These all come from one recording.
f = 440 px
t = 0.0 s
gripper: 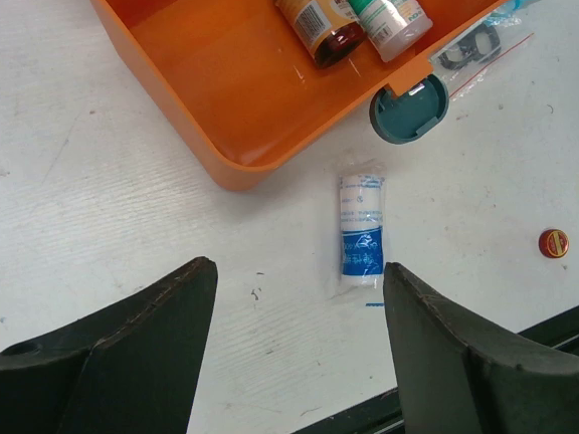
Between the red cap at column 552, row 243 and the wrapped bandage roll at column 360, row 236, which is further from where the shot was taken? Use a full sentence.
Depth comparison of the wrapped bandage roll at column 360, row 236 and the red cap at column 552, row 243: the farther is the red cap.
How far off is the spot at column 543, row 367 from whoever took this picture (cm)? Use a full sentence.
Measured from the camera, the spot at column 543, row 367 is 5.9 centimeters away.
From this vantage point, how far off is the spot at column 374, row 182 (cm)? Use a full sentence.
The spot at column 374, row 182 sits 32.3 centimeters from the camera.
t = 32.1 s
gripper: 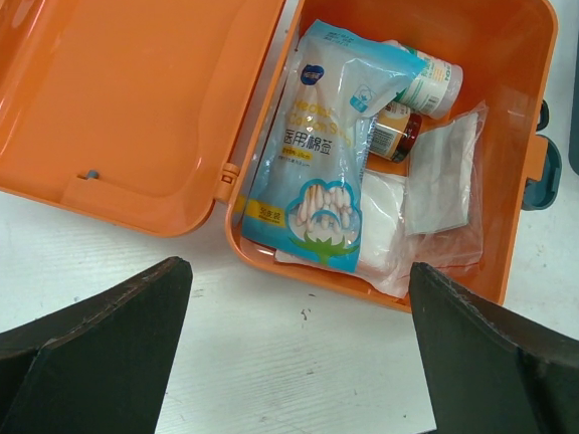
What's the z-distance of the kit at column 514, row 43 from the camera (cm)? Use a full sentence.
Looking through the camera, the kit at column 514, row 43 is about 28.7 centimeters away.
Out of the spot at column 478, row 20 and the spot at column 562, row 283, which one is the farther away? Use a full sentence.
Depth comparison of the spot at column 478, row 20 and the spot at column 562, row 283: the farther is the spot at column 562, row 283.
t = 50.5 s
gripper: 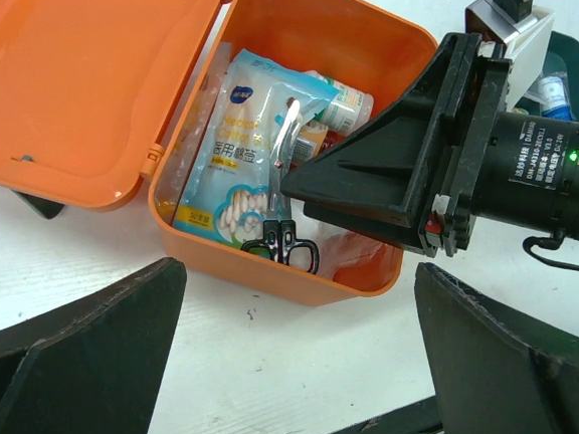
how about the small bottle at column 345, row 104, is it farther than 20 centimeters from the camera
yes
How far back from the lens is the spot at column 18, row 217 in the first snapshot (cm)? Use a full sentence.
Looking through the camera, the spot at column 18, row 217 in the first snapshot is about 30.1 centimeters away.
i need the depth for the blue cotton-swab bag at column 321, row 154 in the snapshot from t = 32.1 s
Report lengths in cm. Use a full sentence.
The distance between the lens and the blue cotton-swab bag at column 321, row 154 in the snapshot from t = 32.1 s is 30.3 centimeters.
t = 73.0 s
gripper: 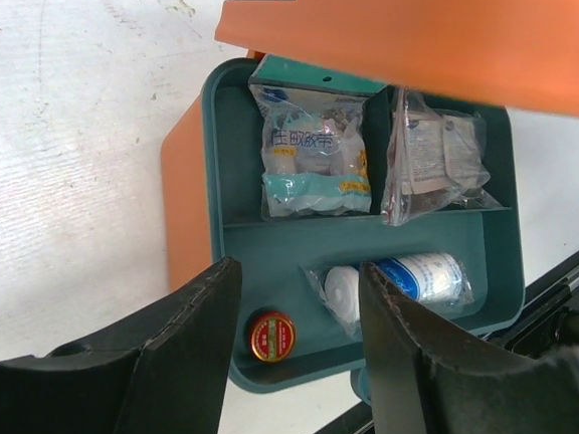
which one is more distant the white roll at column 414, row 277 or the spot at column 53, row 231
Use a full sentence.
Comparing how far the white roll at column 414, row 277 and the spot at column 53, row 231 are from the camera, the farther is the spot at column 53, row 231.
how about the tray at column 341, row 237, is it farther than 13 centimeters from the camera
yes
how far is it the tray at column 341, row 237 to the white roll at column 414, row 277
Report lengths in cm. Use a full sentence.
The direct distance between the tray at column 341, row 237 and the white roll at column 414, row 277 works out to 4.6 centimeters.
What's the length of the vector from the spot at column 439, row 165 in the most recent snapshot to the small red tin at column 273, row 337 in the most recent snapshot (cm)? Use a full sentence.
The estimated distance from the small red tin at column 273, row 337 in the most recent snapshot to the spot at column 439, row 165 in the most recent snapshot is 14.4 centimeters.
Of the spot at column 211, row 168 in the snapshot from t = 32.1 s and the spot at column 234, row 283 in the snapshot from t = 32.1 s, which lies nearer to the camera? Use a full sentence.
Of the spot at column 211, row 168 in the snapshot from t = 32.1 s and the spot at column 234, row 283 in the snapshot from t = 32.1 s, the camera is closer to the spot at column 211, row 168 in the snapshot from t = 32.1 s.
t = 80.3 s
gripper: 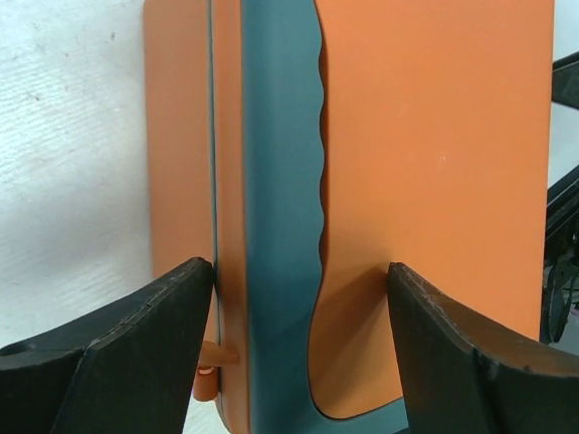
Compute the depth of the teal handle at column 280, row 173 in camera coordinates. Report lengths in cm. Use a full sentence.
From the viewpoint of this photo, the teal handle at column 280, row 173 is 12.4 centimeters away.
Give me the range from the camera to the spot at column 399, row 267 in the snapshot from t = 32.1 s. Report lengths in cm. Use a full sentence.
The spot at column 399, row 267 in the snapshot from t = 32.1 s lies at roughly 33.2 centimeters from the camera.
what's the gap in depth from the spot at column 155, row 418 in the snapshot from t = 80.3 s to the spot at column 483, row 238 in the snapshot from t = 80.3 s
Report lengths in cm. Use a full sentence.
The additional distance from the camera to the spot at column 483, row 238 in the snapshot from t = 80.3 s, beyond the spot at column 155, row 418 in the snapshot from t = 80.3 s, is 7.2 centimeters.
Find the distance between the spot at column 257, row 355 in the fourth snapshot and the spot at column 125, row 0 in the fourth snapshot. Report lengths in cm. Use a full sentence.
The segment joining the spot at column 257, row 355 in the fourth snapshot and the spot at column 125, row 0 in the fourth snapshot has a length of 25.7 centimeters.
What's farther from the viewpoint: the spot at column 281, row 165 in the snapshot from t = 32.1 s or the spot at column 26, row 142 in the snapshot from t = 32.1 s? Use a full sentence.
Of the spot at column 281, row 165 in the snapshot from t = 32.1 s and the spot at column 26, row 142 in the snapshot from t = 32.1 s, the camera is farther from the spot at column 281, row 165 in the snapshot from t = 32.1 s.
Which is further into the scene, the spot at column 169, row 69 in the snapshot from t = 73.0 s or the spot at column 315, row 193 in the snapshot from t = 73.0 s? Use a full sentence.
Ranking the spot at column 169, row 69 in the snapshot from t = 73.0 s and the spot at column 315, row 193 in the snapshot from t = 73.0 s by depth, the farther comes out as the spot at column 169, row 69 in the snapshot from t = 73.0 s.
